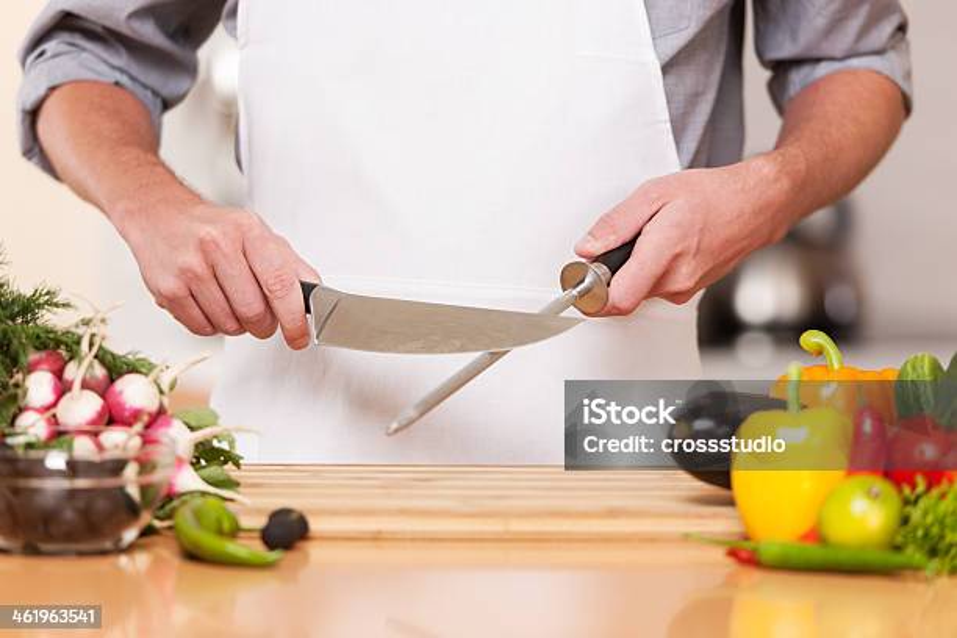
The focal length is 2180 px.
distance from the radish at pixel [143, 393] to the chef knife at pixel [419, 326] is roughly 23 centimetres
Taking its longest dimension, the yellow bell pepper at pixel [792, 469] measures about 11 centimetres.
The real-world width of the radish at pixel [143, 393] is close to 3 centimetres.
To fit around the yellow bell pepper at pixel [792, 469], the fingers should spread 7 centimetres.
